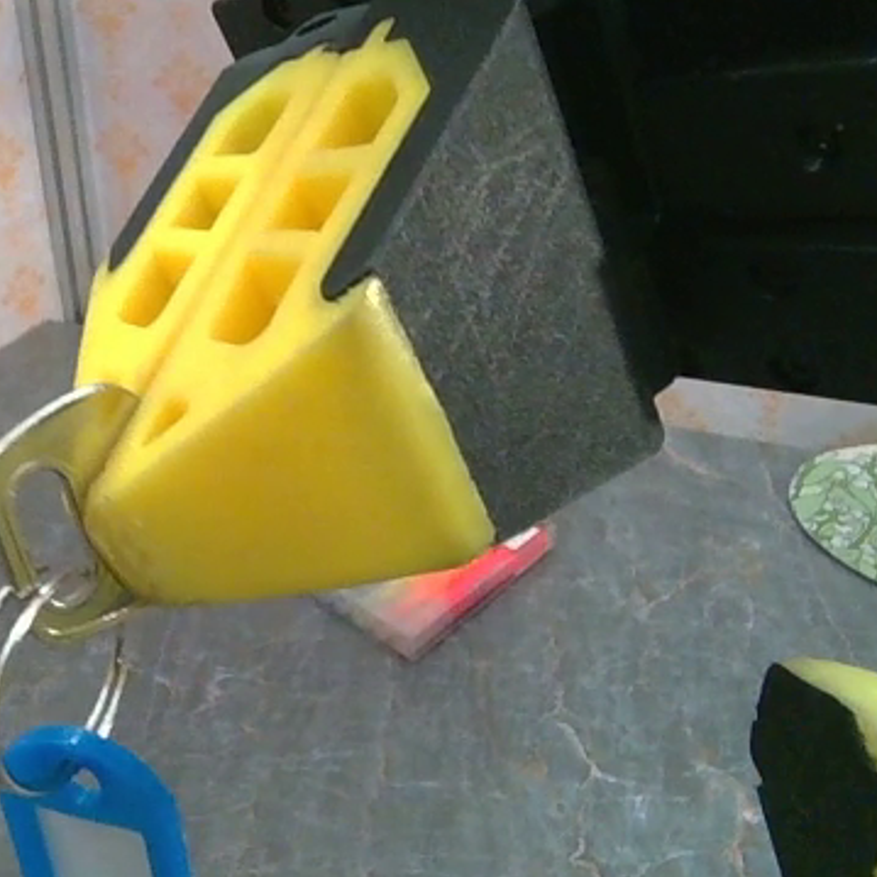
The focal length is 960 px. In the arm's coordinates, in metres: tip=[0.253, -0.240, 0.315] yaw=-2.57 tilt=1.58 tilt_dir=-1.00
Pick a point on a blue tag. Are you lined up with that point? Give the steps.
Blue tag: pixel (98, 844)
Going straight down, the gripper lands: below the image
Offset right in the image ≈ -0.024 m
Offset up in the image ≈ 0.001 m
Image right, in the arm's axes = (cos(yaw), sin(yaw)) = (cos(-2.57), sin(-2.57)) = (-0.841, -0.541)
Image up, in the arm's axes = (-sin(yaw), cos(yaw)) = (0.541, -0.841)
Move = offset right × image right + offset up × image up = -0.024 × (-0.841, -0.541) + 0.001 × (0.541, -0.841) = (0.021, 0.012) m
Target = tip + move = (0.253, -0.240) + (0.021, 0.012) = (0.274, -0.228) m
Distance to move = √(0.021² + 0.012²) = 0.024 m
Lined up (within 0.02 m)? 0.024 ≥ 0.02, so no
